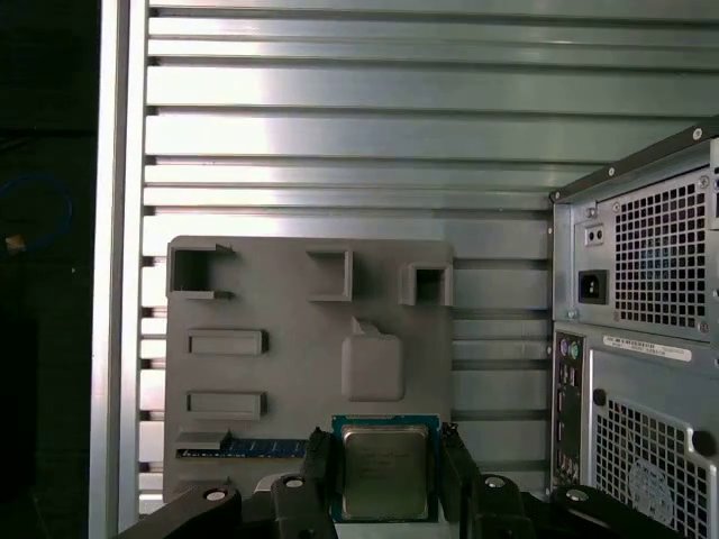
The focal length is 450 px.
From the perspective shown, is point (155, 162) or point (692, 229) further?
point (155, 162)

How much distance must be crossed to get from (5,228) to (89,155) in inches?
11.56

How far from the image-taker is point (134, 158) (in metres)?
0.347

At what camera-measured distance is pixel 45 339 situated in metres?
1.162

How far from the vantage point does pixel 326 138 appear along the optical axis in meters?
0.352

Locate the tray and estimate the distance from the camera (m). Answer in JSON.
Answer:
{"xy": [281, 370], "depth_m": 0.338}

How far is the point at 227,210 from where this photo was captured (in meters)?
0.349

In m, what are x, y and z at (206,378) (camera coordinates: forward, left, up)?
(0.335, 0.116, -0.079)

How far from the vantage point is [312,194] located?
0.350 meters

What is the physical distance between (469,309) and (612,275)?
10.4 cm

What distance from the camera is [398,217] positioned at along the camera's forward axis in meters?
0.351

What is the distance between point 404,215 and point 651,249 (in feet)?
0.550

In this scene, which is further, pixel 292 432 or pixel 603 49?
pixel 603 49

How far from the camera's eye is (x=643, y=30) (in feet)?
1.188

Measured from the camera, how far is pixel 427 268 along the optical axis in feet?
1.008

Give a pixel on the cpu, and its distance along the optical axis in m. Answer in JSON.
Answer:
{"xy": [384, 473], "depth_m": 0.146}

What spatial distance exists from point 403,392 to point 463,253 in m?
0.176

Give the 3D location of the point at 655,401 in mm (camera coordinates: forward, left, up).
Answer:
(226, -152, -65)

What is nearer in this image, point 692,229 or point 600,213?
point 692,229
